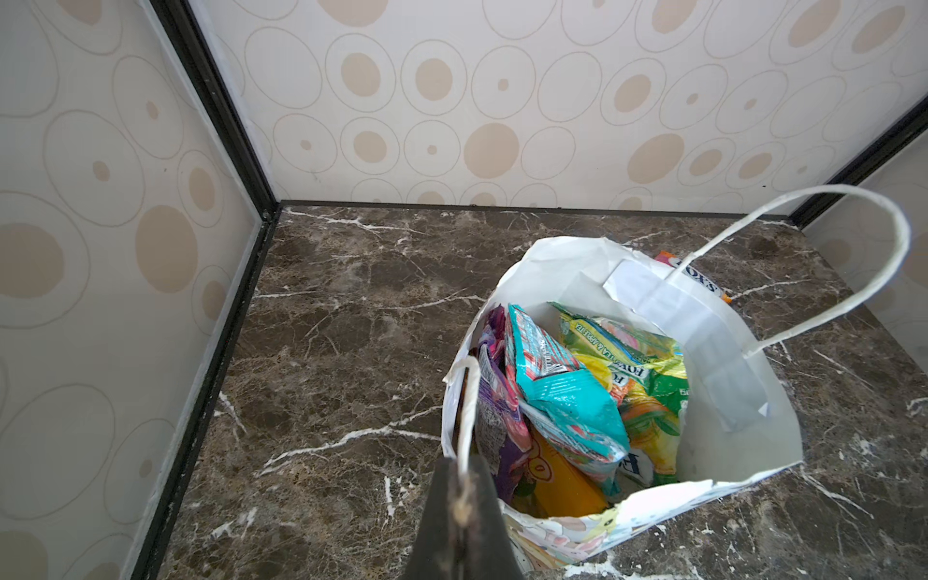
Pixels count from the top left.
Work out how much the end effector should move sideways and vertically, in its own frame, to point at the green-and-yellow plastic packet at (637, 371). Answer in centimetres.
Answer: 14.3cm right, 8.1cm down.
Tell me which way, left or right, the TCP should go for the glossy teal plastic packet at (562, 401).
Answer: Right.
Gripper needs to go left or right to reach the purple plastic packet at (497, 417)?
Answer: Right.
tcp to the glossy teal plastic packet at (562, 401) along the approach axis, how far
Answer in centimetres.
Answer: Roughly 10.9cm.
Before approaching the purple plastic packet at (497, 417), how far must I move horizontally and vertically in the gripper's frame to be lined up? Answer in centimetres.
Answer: 3.0cm right, 10.4cm down.
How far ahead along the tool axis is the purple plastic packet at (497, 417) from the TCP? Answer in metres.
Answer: Roughly 0.119m.
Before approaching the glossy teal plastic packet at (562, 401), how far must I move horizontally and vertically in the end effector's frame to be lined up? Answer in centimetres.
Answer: 7.4cm right, 8.1cm down.
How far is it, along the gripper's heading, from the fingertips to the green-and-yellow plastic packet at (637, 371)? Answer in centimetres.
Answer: Roughly 13.9cm.
